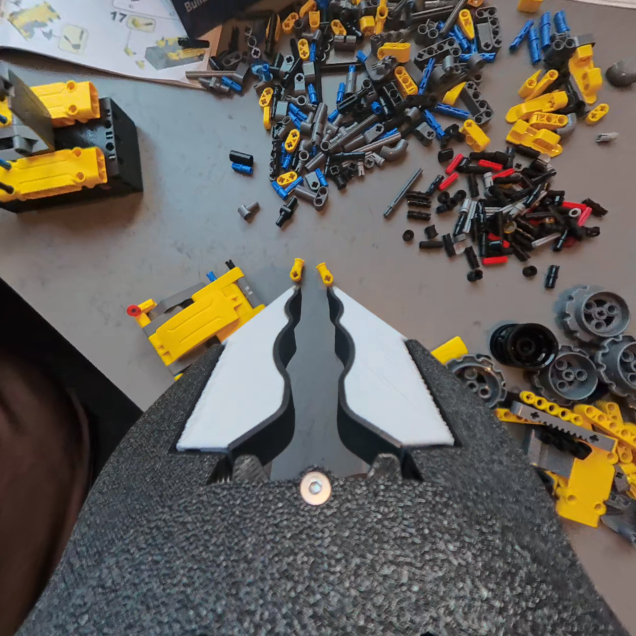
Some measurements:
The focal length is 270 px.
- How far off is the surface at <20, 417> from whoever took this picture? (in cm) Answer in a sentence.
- The surface at <20, 417> has a depth from the camera of 23.4 centimetres.
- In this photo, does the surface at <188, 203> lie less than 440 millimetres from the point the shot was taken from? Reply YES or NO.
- YES
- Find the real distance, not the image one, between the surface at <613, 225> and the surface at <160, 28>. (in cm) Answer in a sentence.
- As the crow flies, the surface at <613, 225> to the surface at <160, 28> is 37.2 centimetres.
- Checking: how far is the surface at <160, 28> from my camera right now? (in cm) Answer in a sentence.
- In this image, the depth of the surface at <160, 28> is roughly 21.1 centimetres.
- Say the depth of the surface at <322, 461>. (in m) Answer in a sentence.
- The surface at <322, 461> has a depth from the camera of 0.190 metres.
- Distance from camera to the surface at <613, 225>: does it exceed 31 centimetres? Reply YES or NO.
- NO
